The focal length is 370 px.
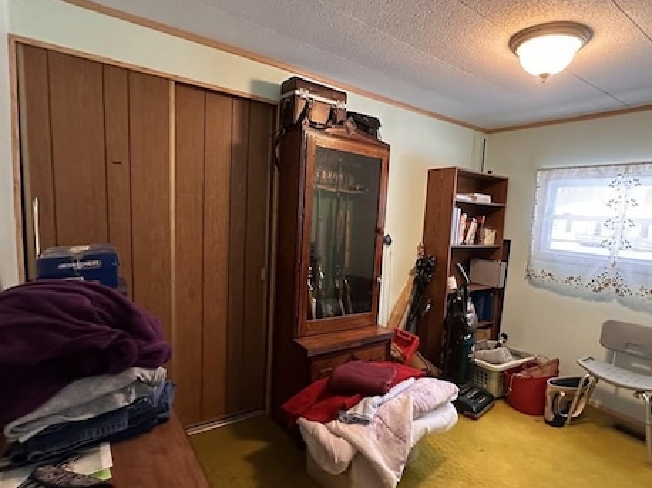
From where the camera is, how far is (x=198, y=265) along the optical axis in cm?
230

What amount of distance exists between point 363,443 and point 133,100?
6.57 feet

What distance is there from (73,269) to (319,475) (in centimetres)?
147

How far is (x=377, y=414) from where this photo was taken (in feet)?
5.58

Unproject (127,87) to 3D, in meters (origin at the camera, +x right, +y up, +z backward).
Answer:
(-0.98, 0.78, -2.02)

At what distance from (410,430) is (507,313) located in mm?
2098

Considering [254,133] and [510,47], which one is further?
[254,133]

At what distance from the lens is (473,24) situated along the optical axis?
5.63 ft

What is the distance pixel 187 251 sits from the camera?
2.26 metres

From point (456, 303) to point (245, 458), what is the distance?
1.86m

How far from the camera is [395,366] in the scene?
2045 mm

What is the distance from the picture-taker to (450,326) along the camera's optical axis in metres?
2.90

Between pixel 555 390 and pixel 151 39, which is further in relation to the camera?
pixel 555 390

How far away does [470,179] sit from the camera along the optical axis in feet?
11.0

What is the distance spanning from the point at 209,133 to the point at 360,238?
3.69 feet

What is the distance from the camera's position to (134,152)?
2068 mm

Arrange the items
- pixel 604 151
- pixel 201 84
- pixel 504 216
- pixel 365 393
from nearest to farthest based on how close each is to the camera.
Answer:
pixel 365 393 < pixel 201 84 < pixel 604 151 < pixel 504 216

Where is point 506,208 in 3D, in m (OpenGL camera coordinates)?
(1.68, 0.32, -3.30)

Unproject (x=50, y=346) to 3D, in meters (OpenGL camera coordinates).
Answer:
(-0.60, -0.23, -0.89)

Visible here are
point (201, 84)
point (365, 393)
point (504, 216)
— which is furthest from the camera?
point (504, 216)

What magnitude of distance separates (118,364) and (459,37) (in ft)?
6.53

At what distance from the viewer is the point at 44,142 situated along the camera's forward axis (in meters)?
1.88

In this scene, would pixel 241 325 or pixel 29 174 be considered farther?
pixel 241 325
